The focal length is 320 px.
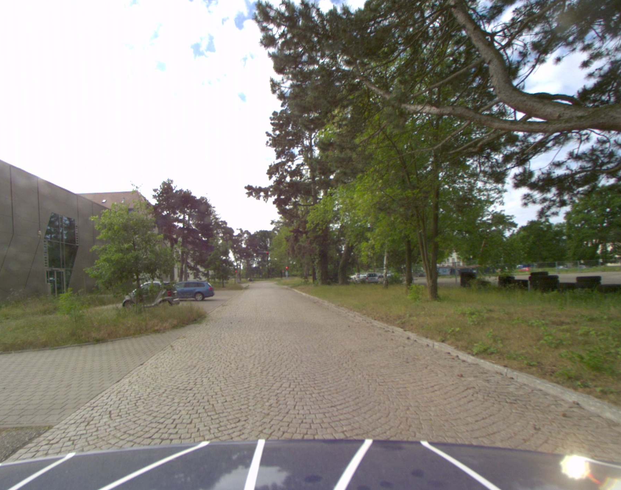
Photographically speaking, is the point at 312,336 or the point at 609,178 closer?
the point at 312,336

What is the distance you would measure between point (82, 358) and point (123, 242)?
21.1 feet

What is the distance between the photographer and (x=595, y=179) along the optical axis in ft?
33.7

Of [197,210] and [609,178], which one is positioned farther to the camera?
[197,210]

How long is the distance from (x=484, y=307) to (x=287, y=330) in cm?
668

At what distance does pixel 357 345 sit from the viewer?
7.42m

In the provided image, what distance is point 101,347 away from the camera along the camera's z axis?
718 centimetres

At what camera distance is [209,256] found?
51225mm

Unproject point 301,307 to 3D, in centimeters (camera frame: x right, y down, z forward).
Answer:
(-56, 323, 1618)

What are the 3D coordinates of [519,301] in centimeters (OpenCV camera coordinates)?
(733, 212, 1257)

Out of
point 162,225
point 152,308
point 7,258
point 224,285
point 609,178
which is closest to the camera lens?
point 609,178

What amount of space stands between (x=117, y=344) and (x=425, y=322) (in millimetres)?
8406

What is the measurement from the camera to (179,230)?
55.2 m

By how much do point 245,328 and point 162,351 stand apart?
10.9ft

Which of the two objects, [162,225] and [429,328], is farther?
[162,225]

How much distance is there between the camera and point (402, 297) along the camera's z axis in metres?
16.0

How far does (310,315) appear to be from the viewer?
12993mm

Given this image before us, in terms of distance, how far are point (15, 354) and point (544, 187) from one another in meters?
15.2

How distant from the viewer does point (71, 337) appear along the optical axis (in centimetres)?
727

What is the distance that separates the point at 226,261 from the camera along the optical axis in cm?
4306

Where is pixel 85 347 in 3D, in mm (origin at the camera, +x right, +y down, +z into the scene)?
(-5718, 2561, 7046)

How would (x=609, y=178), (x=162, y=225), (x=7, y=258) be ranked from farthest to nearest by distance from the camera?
1. (x=162, y=225)
2. (x=7, y=258)
3. (x=609, y=178)

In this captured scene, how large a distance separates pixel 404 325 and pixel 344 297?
9.05 metres
